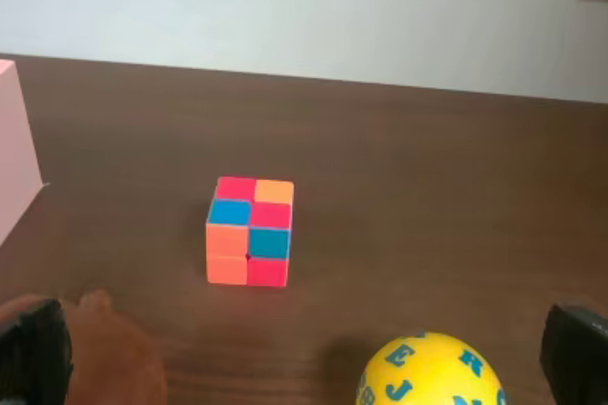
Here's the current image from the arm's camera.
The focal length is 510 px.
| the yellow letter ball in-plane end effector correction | Right 48 mm, down 105 mm. |
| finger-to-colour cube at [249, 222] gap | 215 mm. |
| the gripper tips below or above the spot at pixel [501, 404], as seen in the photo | Above. |
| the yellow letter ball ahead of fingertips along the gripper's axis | 75 mm. |
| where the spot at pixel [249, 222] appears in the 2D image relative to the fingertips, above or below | Above. |
